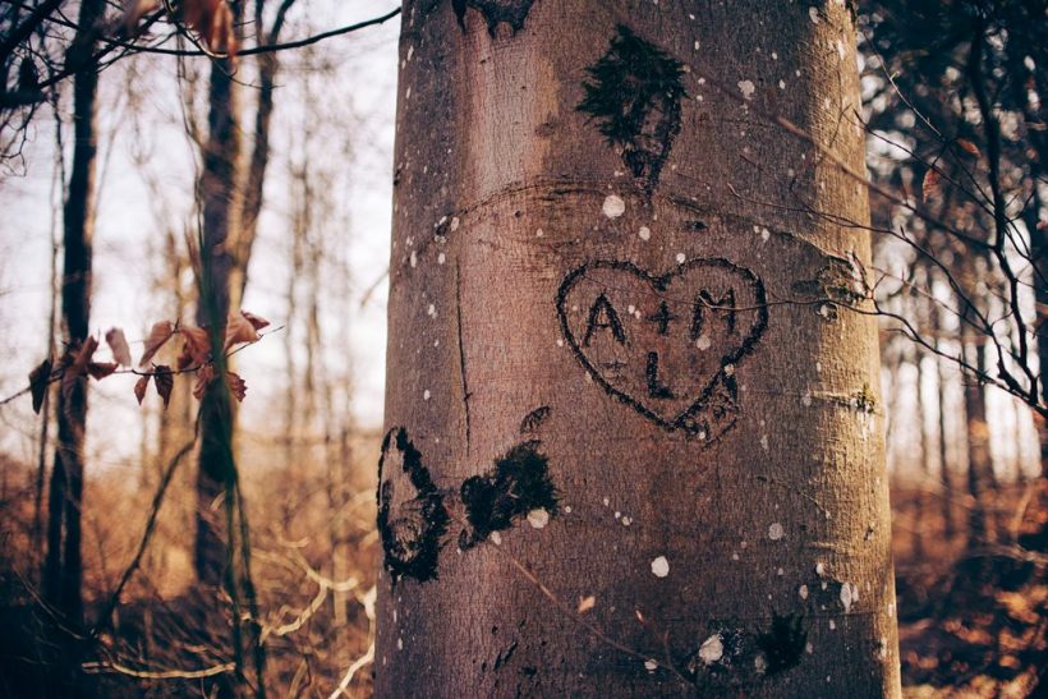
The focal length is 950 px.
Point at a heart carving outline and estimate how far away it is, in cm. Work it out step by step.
Pixel: (717, 382)
Endpoints: (574, 270), (735, 385)
Size in pixels = √((735 − 574)² + (385 − 270)²) = 198 px
Real size ≈ 16.7 cm
Distance = focal length × real size ÷ size in pixels = 950 × 16.7 ÷ 198 = 80.1 cm
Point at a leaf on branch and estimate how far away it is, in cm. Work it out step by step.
Pixel: (77, 364)
Endpoints: (63, 395), (92, 336)
Size in pixels = √((92 − 63)² + (395 − 336)²) = 66 px
Real size ≈ 7.8 cm
Distance = focal length × real size ÷ size in pixels = 950 × 7.8 ÷ 66 = 112.3 cm
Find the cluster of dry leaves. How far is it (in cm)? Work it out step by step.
Pixel: (157, 372)
Endpoints: (30, 377), (260, 336)
Size in pixels = √((260 − 30)² + (377 − 336)²) = 234 px
Real size ≈ 27.4 cm
Distance = focal length × real size ÷ size in pixels = 950 × 27.4 ÷ 234 = 111.2 cm
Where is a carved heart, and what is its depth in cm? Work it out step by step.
Pixel: (665, 337)
Endpoints: (557, 302), (741, 361)
Size in pixels = √((741 − 557)² + (361 − 302)²) = 193 px
Real size ≈ 16.4 cm
Distance = focal length × real size ÷ size in pixels = 950 × 16.4 ÷ 193 = 80.7 cm
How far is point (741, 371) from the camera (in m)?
0.809
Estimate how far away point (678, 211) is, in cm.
82.3
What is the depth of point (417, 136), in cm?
92.1
